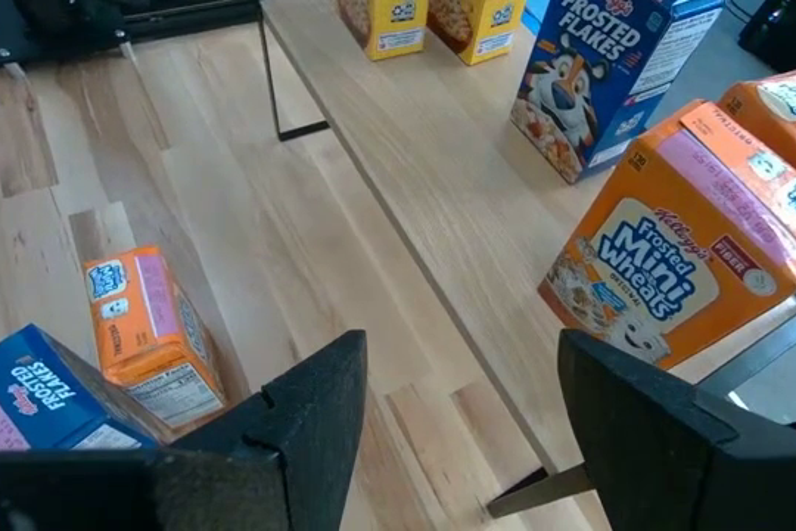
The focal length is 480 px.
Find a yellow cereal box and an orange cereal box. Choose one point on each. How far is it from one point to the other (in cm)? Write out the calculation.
Yellow cereal box: at (386, 22), depth ≈ 33.6 cm
Orange cereal box: at (789, 108), depth ≈ 18.1 cm
Difference across the image ≈ 20.0 cm
Depth difference = 33.6 - 18.1 = 15.5 cm
Distance = sqrt(difference across the image^2 + depth difference^2) = sqrt(20.0^2 + 15.5^2) = 25.3 cm
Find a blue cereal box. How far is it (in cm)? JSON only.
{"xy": [615, 44], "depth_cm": 24.5}
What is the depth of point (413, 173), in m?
0.305
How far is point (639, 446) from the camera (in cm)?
7.3
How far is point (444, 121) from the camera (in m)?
0.332
